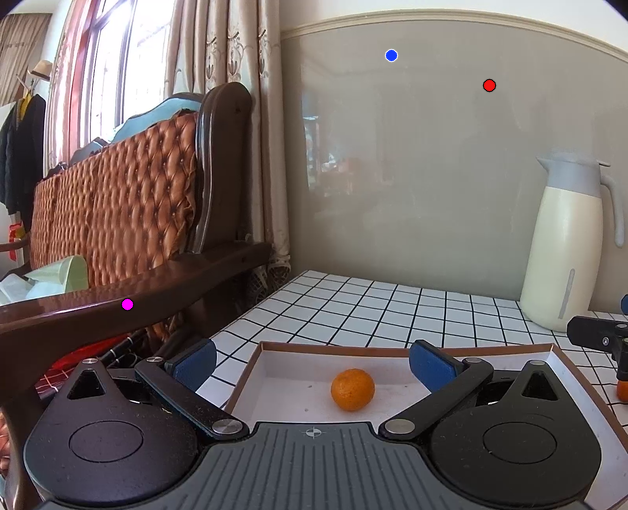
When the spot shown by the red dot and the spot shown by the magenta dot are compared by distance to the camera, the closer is the spot shown by the magenta dot.
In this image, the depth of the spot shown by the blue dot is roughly 46.8 centimetres.
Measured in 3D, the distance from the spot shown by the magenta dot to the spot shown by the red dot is 66.9 centimetres.
